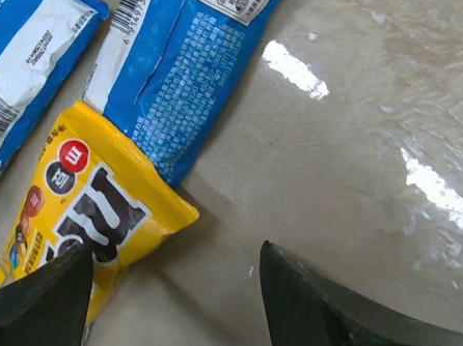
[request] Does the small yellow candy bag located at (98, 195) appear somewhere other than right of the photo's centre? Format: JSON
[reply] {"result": "yes"}
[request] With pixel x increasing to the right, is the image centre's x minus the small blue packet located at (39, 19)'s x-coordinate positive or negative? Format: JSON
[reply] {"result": "positive"}
